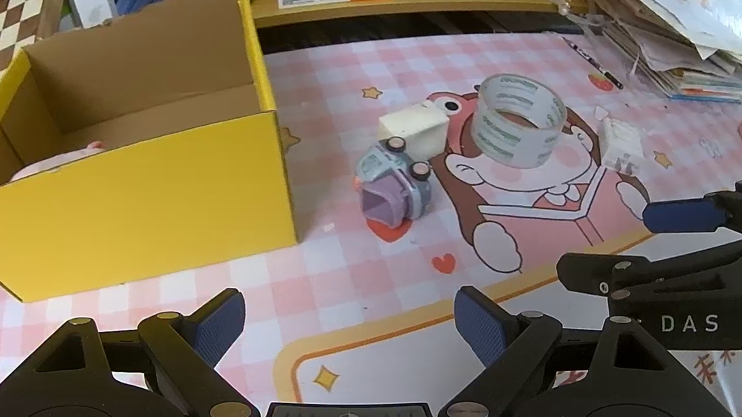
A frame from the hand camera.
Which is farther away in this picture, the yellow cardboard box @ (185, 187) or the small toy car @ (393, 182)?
The small toy car
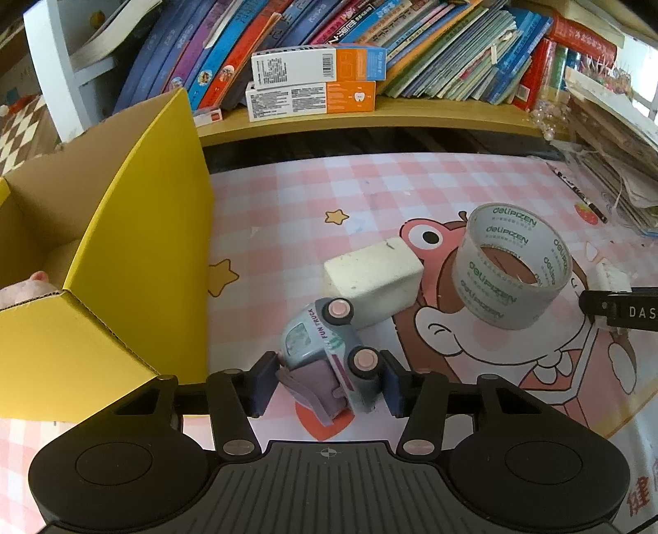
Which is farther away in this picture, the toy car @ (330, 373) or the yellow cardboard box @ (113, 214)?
The toy car
